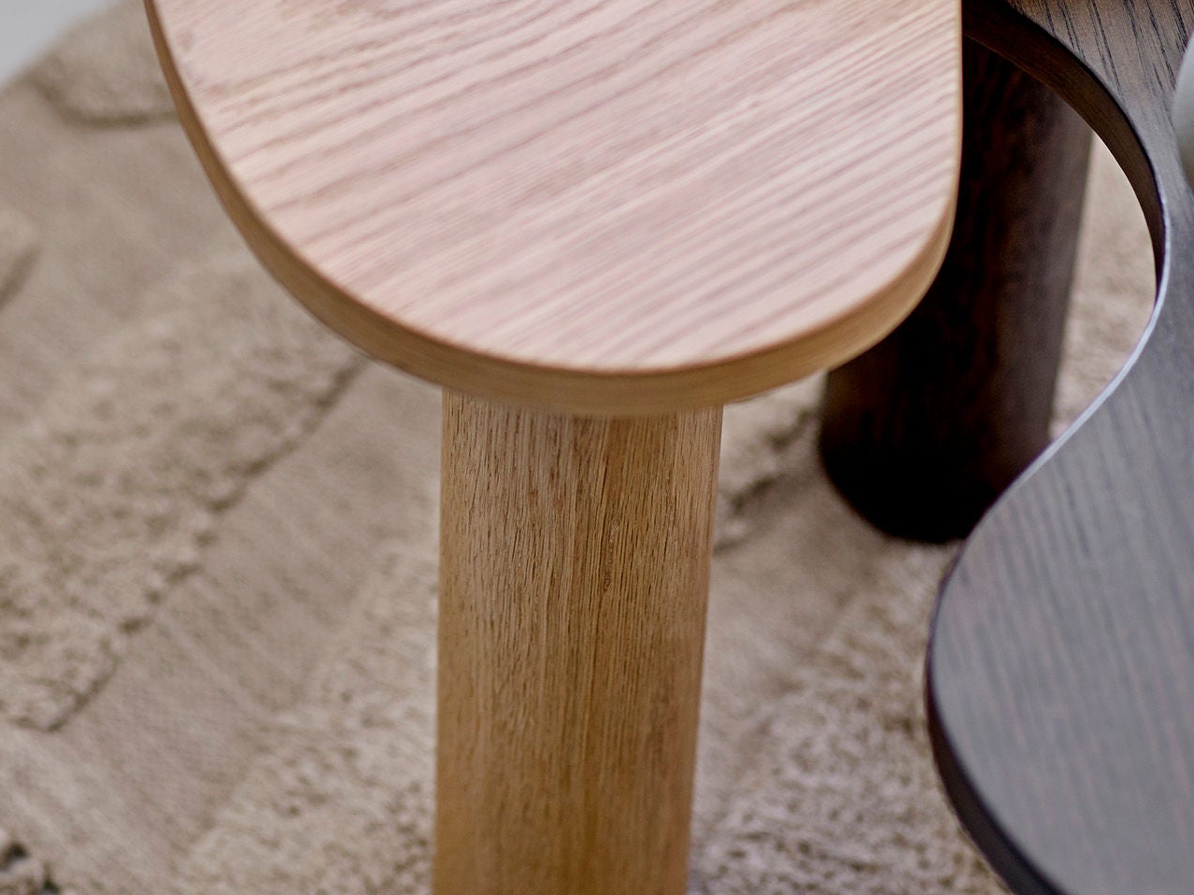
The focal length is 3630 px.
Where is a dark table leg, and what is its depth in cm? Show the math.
Position in the image: (971, 324)
Edge pixels: (902, 538), (1045, 90)
Span in pixels = √((1045 − 902)² + (538 − 90)²) = 470 px
Real span ≈ 18.9 cm
Depth = focal length × real span / span in pixels = 3630 × 18.9 / 470 = 146.0 cm
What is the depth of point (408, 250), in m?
1.084
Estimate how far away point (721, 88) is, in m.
1.120
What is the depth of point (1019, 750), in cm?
103.2
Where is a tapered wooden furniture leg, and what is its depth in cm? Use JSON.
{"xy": [567, 693], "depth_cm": 125.6}
